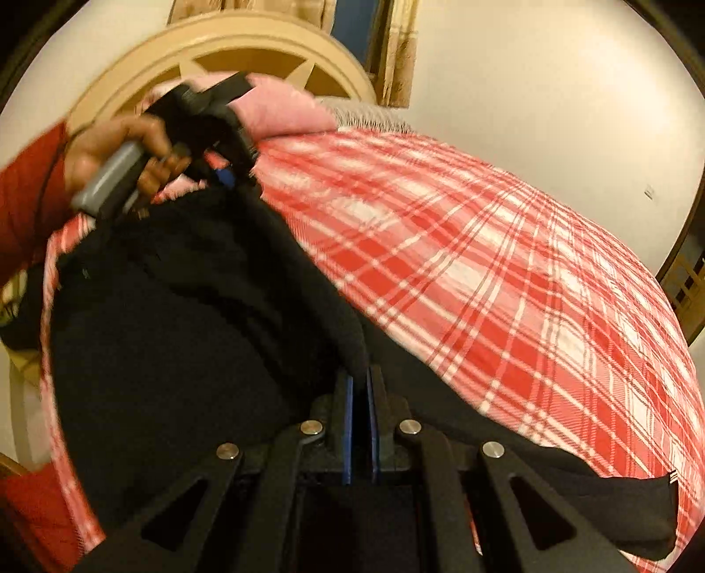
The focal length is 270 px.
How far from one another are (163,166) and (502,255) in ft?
1.35

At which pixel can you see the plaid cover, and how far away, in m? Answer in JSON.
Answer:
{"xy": [507, 287], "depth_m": 0.275}

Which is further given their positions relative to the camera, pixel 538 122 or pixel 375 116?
pixel 538 122

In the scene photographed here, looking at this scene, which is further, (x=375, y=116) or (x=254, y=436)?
(x=375, y=116)

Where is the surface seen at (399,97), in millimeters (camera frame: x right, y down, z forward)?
(287, -1324, 1363)

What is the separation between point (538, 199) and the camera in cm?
69.2

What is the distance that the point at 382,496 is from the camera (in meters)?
0.10

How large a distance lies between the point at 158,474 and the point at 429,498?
0.402ft

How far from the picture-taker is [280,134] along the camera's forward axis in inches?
24.82

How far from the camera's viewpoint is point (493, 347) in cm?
20.4

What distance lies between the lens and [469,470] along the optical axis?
0.06 meters

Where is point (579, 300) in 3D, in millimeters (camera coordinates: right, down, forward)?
(312, -3, 282)

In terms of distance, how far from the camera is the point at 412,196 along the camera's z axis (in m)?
0.41

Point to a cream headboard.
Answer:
(220,49)

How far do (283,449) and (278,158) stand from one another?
54.0cm

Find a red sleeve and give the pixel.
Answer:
(27, 199)

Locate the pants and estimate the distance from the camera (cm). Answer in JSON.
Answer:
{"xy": [176, 331], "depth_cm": 13.5}

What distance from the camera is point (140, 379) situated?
112 mm

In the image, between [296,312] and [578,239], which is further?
[578,239]

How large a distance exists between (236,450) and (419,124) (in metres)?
2.04

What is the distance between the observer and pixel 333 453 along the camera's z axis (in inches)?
2.71
